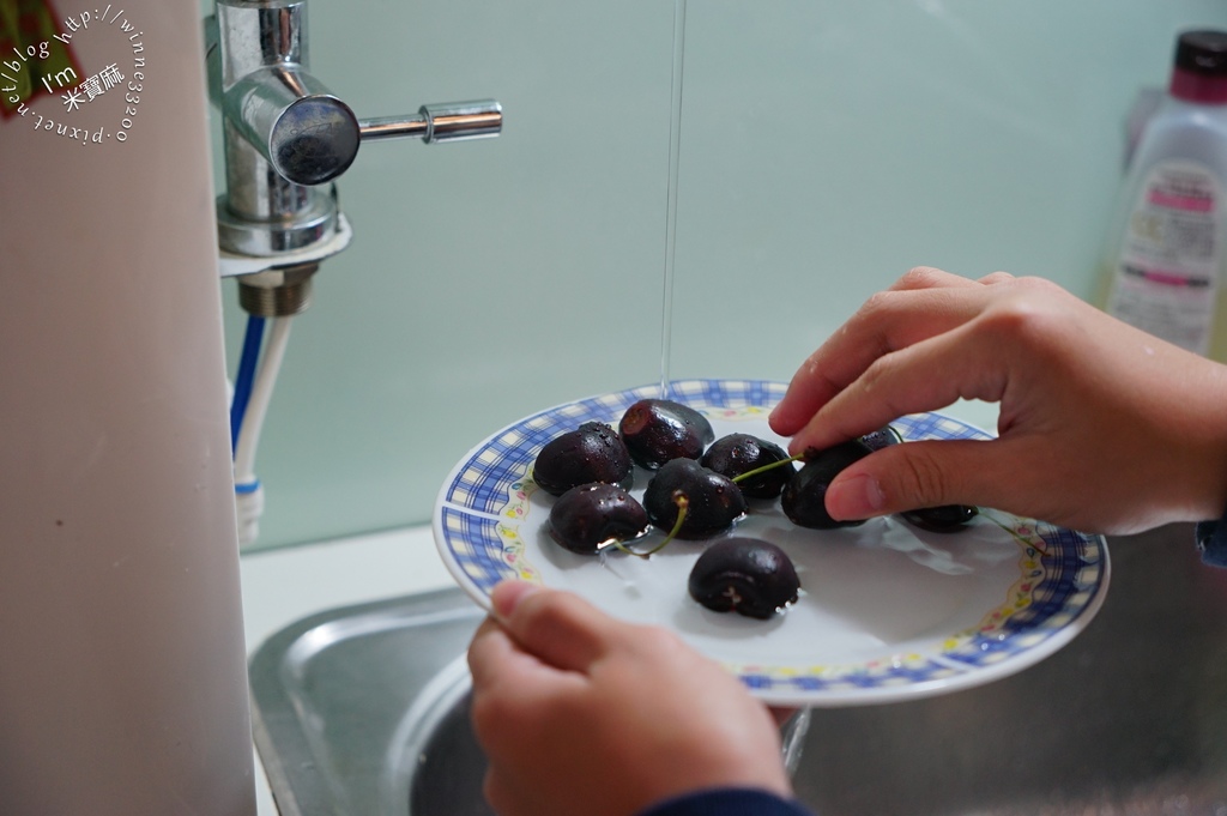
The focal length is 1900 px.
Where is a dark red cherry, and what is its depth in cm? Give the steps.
Location: (744, 578)
Edges: (690, 574), (801, 581)
Apparent size = √((801 − 690)² + (581 − 574)²) = 111 px
Real size ≈ 3.1 cm
Depth = focal length × real size ÷ apparent size = 1900 × 3.1 ÷ 111 = 53.1 cm
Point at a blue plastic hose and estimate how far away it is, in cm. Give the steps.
Location: (246, 375)
Edges: (231, 455), (257, 316)
Apparent size = √((257 − 231)² + (455 − 316)²) = 141 px
Real size ≈ 5.2 cm
Depth = focal length × real size ÷ apparent size = 1900 × 5.2 ÷ 141 = 70.1 cm
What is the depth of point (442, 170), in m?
0.74
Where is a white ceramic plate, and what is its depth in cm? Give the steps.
Location: (846, 576)
Edges: (439, 499), (1081, 626)
Apparent size = √((1081 − 439)² + (626 − 499)²) = 654 px
Real size ≈ 19.0 cm
Depth = focal length × real size ÷ apparent size = 1900 × 19.0 ÷ 654 = 55.2 cm
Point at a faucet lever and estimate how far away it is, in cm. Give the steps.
Location: (440, 122)
Edges: (358, 130), (502, 116)
Apparent size = √((502 − 358)² + (130 − 116)²) = 145 px
Real size ≈ 4.7 cm
Depth = focal length × real size ÷ apparent size = 1900 × 4.7 ÷ 145 = 61.6 cm
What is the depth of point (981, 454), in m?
0.56
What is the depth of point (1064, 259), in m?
0.91
